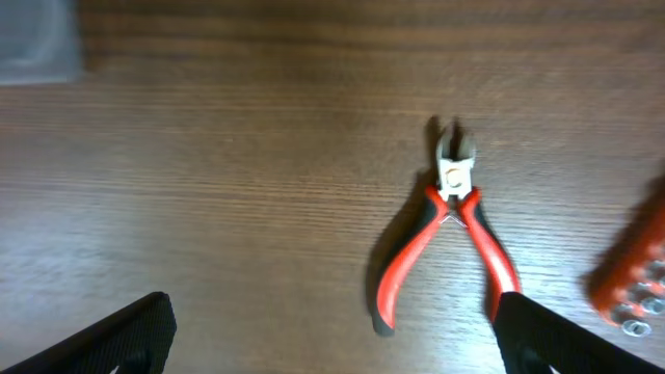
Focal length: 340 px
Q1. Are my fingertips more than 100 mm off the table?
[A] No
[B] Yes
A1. [A]

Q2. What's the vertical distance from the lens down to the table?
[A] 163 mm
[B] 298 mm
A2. [A]

